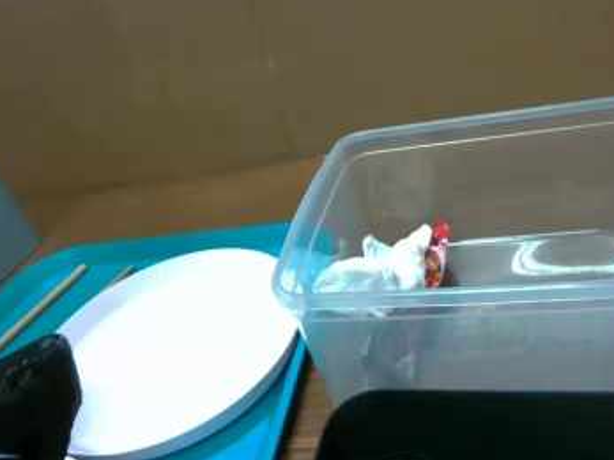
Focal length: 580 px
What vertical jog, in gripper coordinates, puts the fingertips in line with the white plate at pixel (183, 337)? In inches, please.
8.4 inches down.
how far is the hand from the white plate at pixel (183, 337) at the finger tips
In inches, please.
~13.6 inches.
